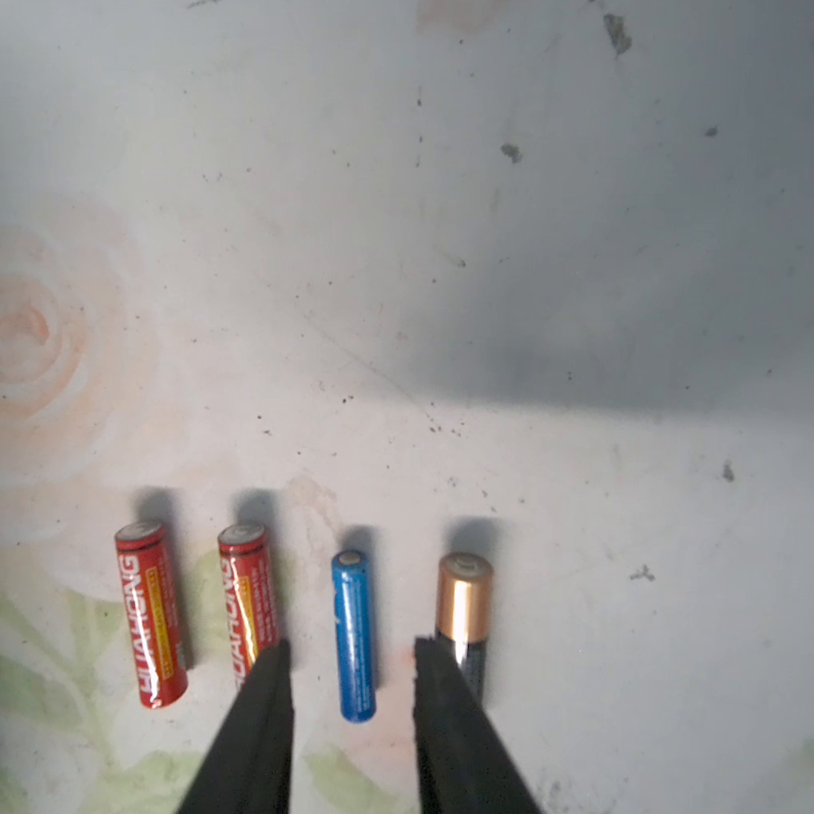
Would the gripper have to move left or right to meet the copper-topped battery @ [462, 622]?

right

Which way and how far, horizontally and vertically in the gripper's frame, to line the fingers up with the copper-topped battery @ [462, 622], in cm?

3.2 cm to the right, 3.1 cm down

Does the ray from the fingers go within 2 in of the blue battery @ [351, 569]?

yes

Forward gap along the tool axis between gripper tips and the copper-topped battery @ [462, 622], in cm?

3.2 cm

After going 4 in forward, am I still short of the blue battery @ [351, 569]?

no

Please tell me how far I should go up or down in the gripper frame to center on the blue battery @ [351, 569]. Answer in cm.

2.5 cm down

